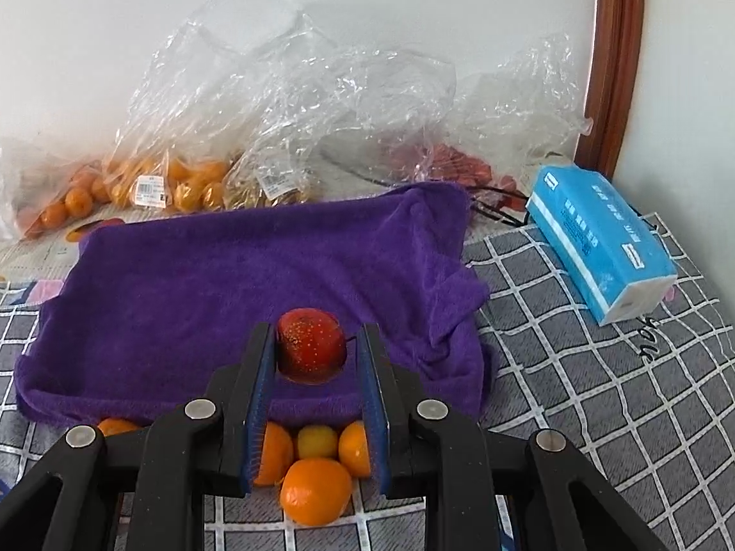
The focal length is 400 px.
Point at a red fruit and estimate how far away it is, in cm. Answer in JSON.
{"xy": [310, 335], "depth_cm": 11.8}
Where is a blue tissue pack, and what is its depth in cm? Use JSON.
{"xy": [620, 265], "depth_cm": 24.1}
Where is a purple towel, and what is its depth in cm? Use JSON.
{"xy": [161, 303], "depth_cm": 32.9}
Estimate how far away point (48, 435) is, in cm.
22.7
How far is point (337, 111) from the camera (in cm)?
36.5
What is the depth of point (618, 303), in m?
0.24
